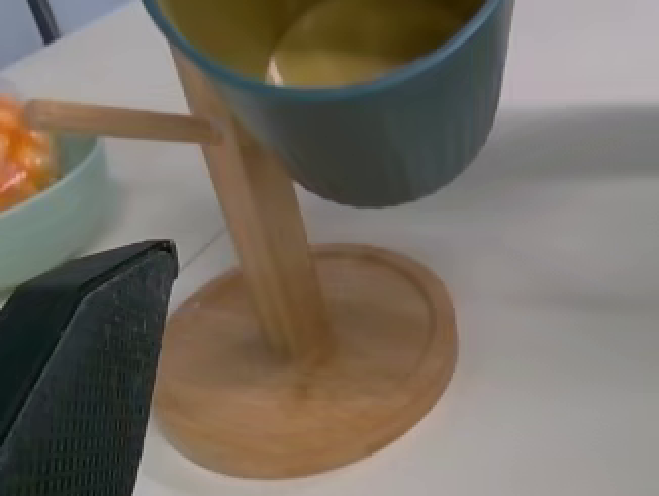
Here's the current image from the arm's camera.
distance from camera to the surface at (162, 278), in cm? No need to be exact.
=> ~10 cm
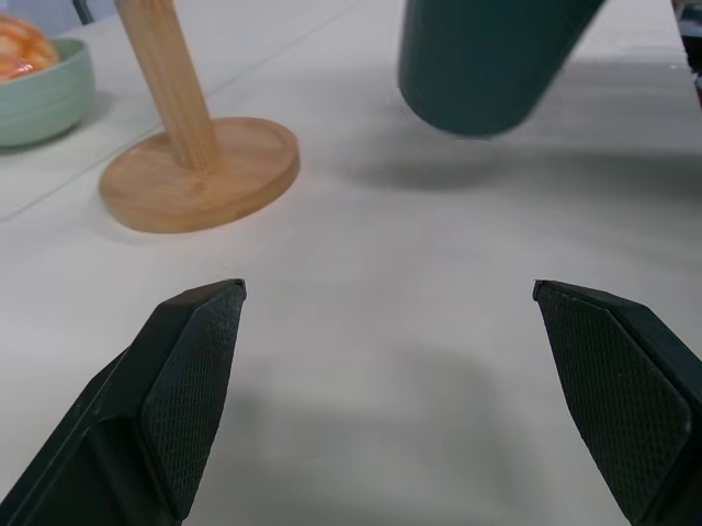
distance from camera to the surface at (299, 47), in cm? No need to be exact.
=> ~46 cm
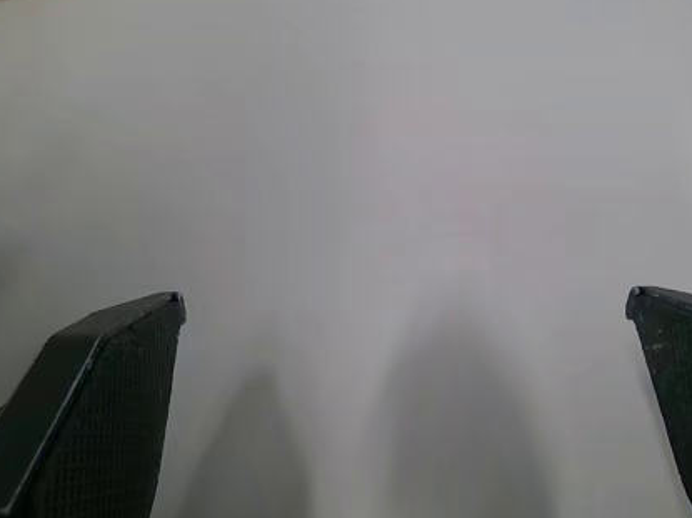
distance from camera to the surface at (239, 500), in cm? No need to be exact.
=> ~10 cm
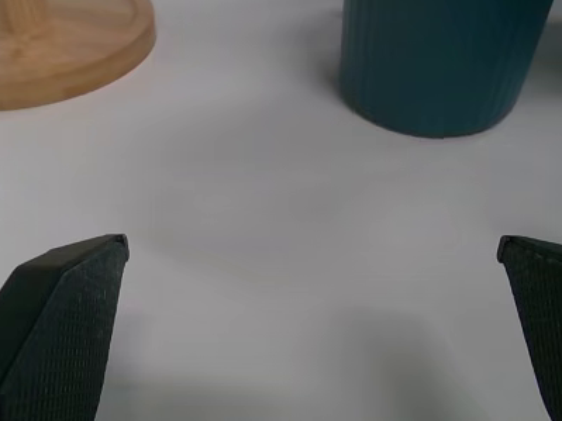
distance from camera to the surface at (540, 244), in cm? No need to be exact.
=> ~9 cm
